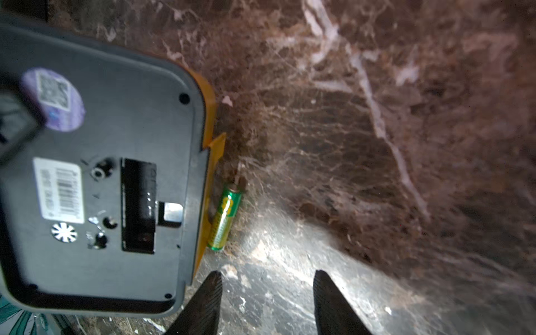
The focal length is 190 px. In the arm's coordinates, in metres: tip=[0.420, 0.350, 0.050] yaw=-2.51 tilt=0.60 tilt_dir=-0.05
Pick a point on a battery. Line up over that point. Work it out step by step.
Battery: at (224, 219)
Going straight down, the gripper lands at: (289, 250)
Error right in the image ≈ -0.043 m
Error up in the image ≈ 0.016 m
Image right, in the arm's axes = (cos(yaw), sin(yaw)) = (cos(-2.51), sin(-2.51)) = (-0.807, -0.590)
Image up, in the arm's axes = (-sin(yaw), cos(yaw)) = (0.590, -0.807)
Move = error right * image right + error up * image up = -0.043 * (-0.807, -0.590) + 0.016 * (0.590, -0.807) = (0.044, 0.012) m
Goal = tip + move = (0.420, 0.350) + (0.044, 0.012) = (0.464, 0.362) m
Distance to move = sqrt(0.044^2 + 0.012^2) = 0.046 m
Lined up before the move (within 0.02 m)? 0.046 >= 0.02, so no
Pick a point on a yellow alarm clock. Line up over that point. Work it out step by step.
Yellow alarm clock: at (138, 110)
Going straight down, the gripper lands at: (289, 250)
Error right in the image ≈ -0.047 m
Error up in the image ≈ 0.076 m
Image right, in the arm's axes = (cos(yaw), sin(yaw)) = (cos(-2.51), sin(-2.51)) = (-0.807, -0.590)
Image up, in the arm's axes = (-sin(yaw), cos(yaw)) = (0.590, -0.807)
Move = error right * image right + error up * image up = -0.047 * (-0.807, -0.590) + 0.076 * (0.590, -0.807) = (0.083, -0.034) m
Goal = tip + move = (0.420, 0.350) + (0.083, -0.034) = (0.503, 0.316) m
Distance to move = sqrt(0.083^2 + (-0.034)^2) = 0.090 m
Lined up before the move (within 0.02 m)? 0.090 >= 0.02, so no
